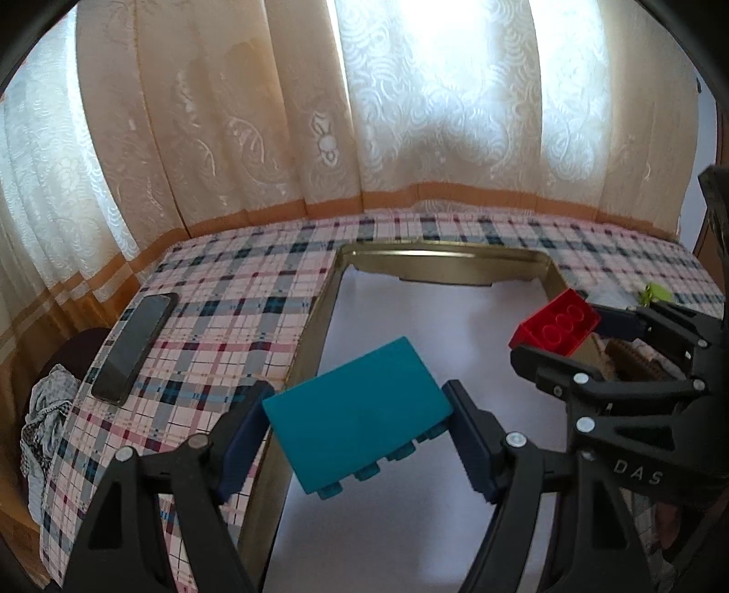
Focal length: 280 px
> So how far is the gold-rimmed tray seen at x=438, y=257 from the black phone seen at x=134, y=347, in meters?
The distance is about 0.34 m.
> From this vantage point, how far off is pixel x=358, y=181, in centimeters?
36 cm.
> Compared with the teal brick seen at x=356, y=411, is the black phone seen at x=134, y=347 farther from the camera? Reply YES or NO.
YES
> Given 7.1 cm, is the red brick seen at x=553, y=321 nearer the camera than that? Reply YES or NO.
NO
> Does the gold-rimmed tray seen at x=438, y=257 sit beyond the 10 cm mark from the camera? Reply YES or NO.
YES
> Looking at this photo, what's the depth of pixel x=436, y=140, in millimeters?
Pixel x=436, y=140 sits about 330 mm away.
